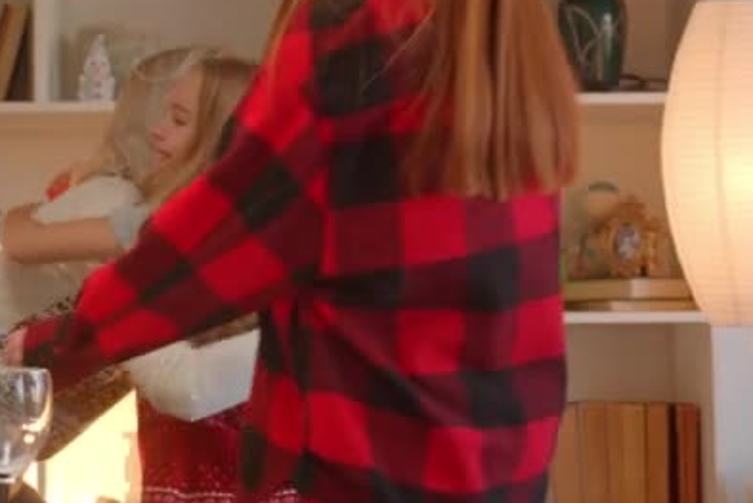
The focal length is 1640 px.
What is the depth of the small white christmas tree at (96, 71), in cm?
299.0
